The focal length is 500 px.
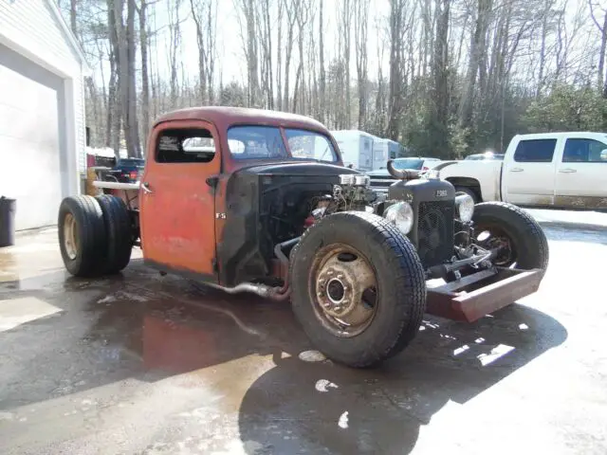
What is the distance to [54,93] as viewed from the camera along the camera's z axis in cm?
1165

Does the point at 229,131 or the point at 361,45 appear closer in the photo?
the point at 229,131

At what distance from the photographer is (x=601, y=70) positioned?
26.7 metres

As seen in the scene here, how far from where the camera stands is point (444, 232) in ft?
13.3

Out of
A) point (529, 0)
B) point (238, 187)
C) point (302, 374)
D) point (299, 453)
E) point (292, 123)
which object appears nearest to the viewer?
point (299, 453)

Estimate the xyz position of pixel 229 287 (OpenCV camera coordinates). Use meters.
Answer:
(-0.65, 0.53, 4.42)

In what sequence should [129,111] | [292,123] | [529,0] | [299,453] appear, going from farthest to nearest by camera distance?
1. [529,0]
2. [129,111]
3. [292,123]
4. [299,453]

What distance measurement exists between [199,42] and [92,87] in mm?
12515

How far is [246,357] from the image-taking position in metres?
3.54

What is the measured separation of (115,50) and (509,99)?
78.0 ft

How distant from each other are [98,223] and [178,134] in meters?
1.49

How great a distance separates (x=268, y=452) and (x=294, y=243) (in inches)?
81.9

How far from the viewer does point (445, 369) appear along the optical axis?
330cm

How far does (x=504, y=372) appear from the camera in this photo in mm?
3256

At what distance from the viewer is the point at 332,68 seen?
1544 inches

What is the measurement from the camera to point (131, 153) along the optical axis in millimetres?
21766

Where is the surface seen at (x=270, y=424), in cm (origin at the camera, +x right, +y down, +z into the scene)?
(-17, 102, 260)

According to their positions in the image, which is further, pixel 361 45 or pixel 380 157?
pixel 361 45

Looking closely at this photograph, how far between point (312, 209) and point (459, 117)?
2600 centimetres

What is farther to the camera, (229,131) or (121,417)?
(229,131)

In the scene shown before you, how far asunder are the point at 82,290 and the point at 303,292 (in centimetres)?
305

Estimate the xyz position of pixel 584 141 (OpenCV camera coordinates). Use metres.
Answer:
(6.14, -1.87, 10.93)

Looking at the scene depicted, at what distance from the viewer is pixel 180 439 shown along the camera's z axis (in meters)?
2.46
